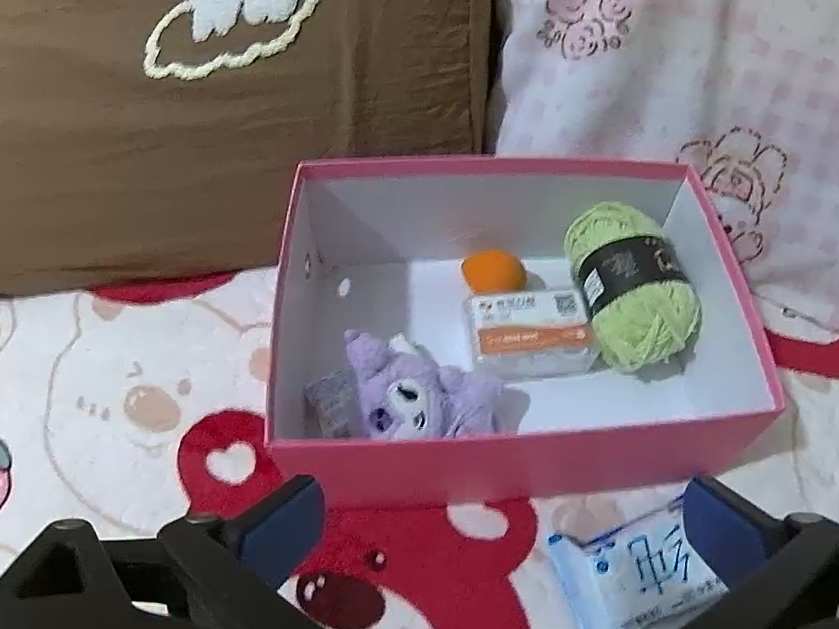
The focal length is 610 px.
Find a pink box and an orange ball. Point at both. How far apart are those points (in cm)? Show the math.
Pink box: at (540, 450), depth: about 31.2 cm
Orange ball: at (493, 271), depth: about 44.2 cm
Difference in the image plane: about 11.0 cm
Depth difference = 44.2 - 31.2 = 13.0 cm
Total distance = sqrt(difference in the image plane^2 + depth difference^2) = sqrt(11.0^2 + 13.0^2) = 17.0 cm
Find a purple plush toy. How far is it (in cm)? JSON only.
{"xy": [410, 397], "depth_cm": 35.9}
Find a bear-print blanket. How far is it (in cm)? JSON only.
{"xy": [44, 409], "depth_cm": 37.4}
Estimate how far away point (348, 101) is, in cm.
38.7
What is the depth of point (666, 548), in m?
0.351
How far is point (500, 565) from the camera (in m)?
0.357
